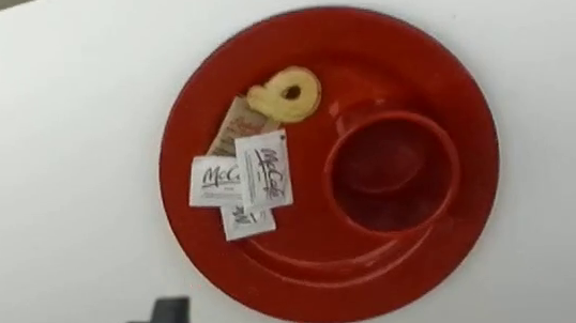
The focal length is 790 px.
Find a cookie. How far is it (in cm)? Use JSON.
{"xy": [288, 95], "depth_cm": 59.4}
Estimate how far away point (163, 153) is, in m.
0.623
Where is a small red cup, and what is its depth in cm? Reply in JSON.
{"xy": [391, 173], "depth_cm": 61.1}
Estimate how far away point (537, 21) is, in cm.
57.1
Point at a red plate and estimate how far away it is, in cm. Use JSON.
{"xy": [317, 296], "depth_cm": 65.3}
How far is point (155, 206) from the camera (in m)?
0.647
